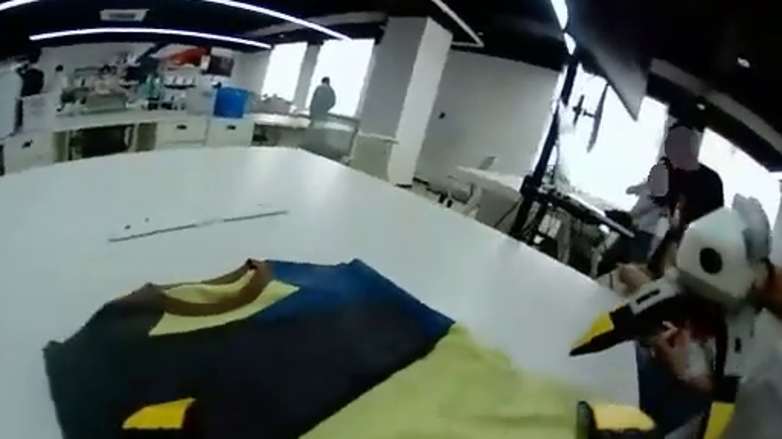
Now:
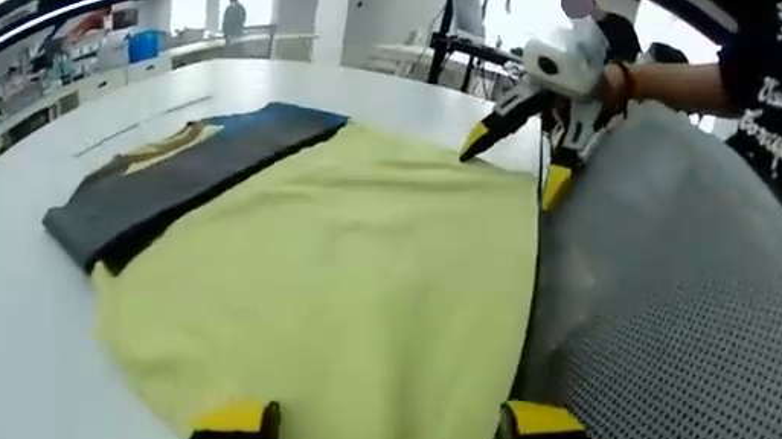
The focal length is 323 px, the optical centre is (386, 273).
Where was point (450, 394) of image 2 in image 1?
out of view
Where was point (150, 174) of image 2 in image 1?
[184, 354]
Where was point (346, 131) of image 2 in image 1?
[447, 346]
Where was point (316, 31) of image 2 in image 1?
[397, 136]
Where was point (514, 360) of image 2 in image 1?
out of view
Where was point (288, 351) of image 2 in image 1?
out of view
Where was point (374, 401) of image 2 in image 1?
out of view
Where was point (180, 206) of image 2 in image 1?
out of view
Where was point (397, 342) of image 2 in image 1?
out of view
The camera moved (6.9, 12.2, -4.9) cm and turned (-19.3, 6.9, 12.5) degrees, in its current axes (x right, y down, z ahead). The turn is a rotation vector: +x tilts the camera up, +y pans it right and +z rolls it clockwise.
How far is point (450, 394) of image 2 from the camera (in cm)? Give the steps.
Same point in image 1: out of view, so can't triangulate
Estimated depth ≈ 13.7 cm
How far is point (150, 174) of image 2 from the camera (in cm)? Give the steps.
Same point in image 1: (184, 354)
Lens distortion: too large to triangulate
Estimated depth ≈ 23.9 cm
